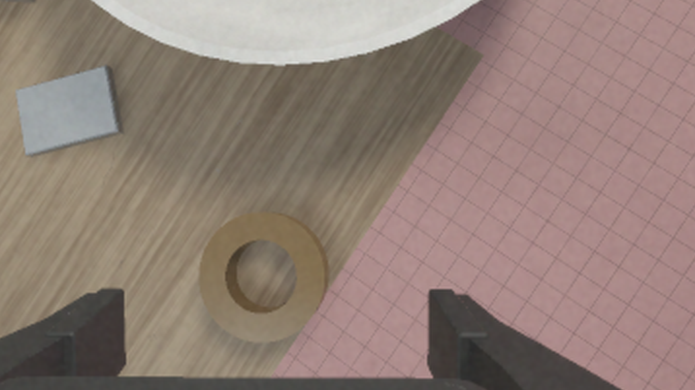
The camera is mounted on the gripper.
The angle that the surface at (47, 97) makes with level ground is 0 deg.
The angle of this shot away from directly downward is 5 deg.
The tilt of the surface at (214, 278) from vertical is 89 deg.
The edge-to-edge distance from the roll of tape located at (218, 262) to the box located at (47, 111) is 2.9 in.
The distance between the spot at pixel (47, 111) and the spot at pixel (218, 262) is 4.7 in.
